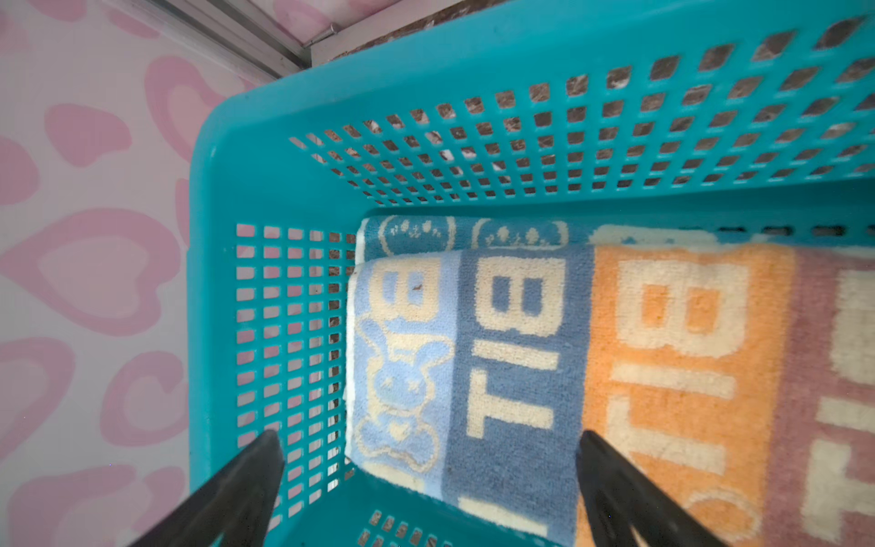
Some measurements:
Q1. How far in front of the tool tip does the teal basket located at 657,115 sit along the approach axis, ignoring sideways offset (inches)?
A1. Around 1.8 inches.

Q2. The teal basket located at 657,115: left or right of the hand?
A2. Right.

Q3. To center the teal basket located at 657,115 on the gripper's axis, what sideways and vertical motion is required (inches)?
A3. Right by 3.0 inches; up by 3.4 inches.

